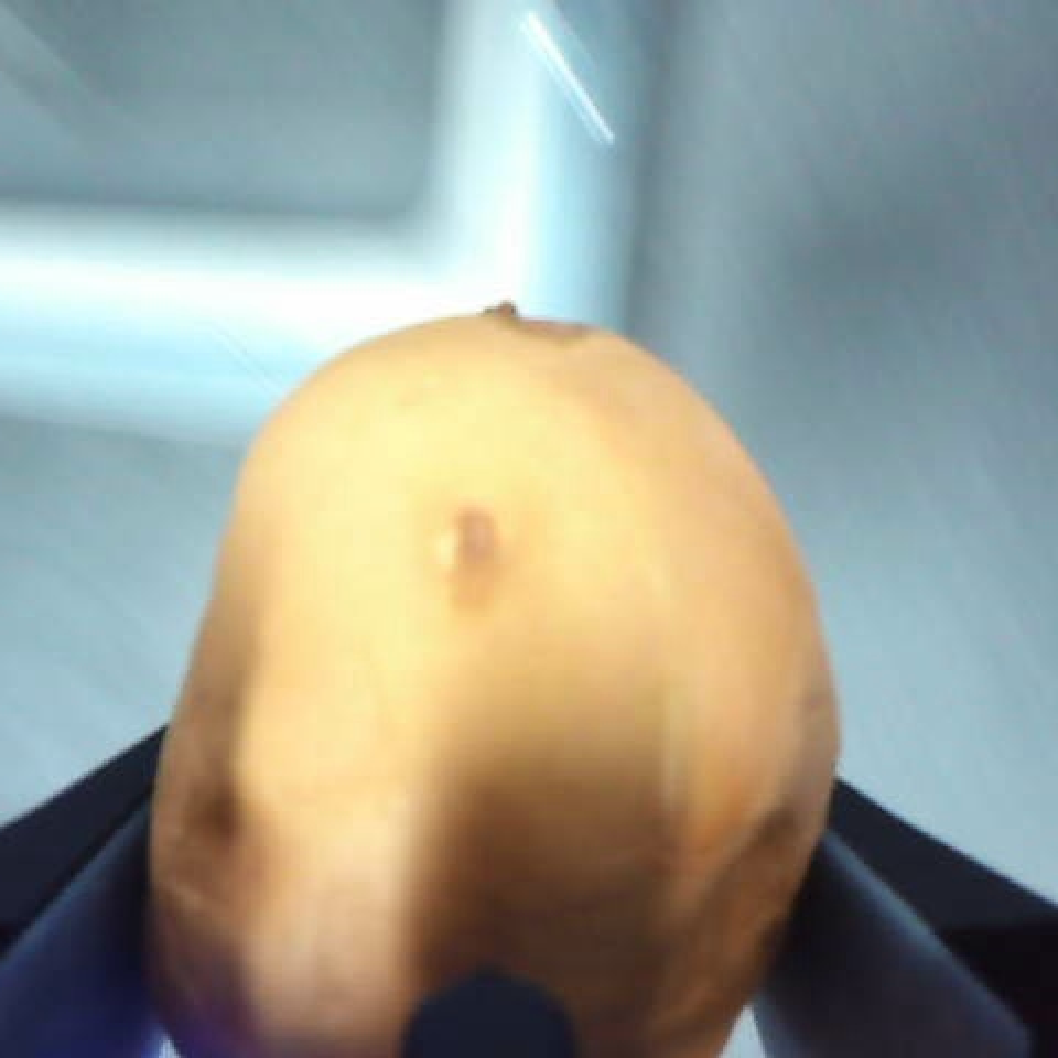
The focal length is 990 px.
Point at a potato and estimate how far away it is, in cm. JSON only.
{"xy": [505, 717], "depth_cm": 7.2}
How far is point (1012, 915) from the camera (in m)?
0.080
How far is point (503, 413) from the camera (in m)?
0.080
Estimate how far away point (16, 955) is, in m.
0.077
